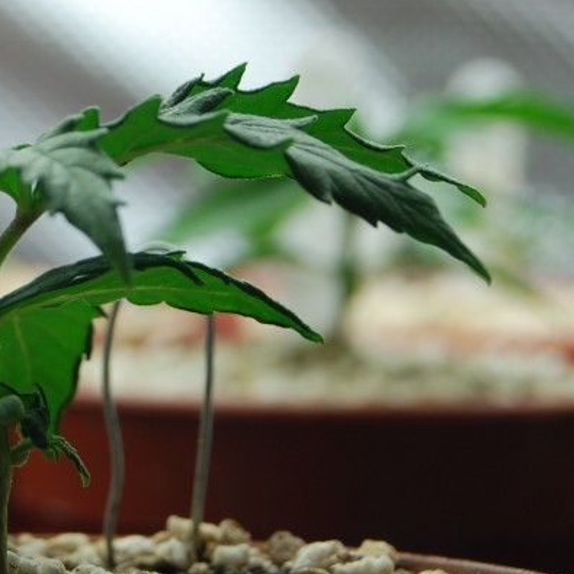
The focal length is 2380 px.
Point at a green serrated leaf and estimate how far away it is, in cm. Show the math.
Location: (282, 151)
Edges: (86, 111), (475, 193)
Apparent span = √((475 - 86)² + (193 - 111)²) = 398 px
Real span ≈ 3.4 cm
Distance = focal length × real span / apparent span = 2380 × 3.4 / 398 = 20.3 cm
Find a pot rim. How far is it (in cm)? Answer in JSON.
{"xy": [406, 411], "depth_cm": 36.3}
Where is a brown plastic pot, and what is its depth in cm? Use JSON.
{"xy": [429, 499], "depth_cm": 36.5}
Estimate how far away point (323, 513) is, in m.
0.36
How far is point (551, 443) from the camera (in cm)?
37.1
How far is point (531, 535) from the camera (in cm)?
36.7
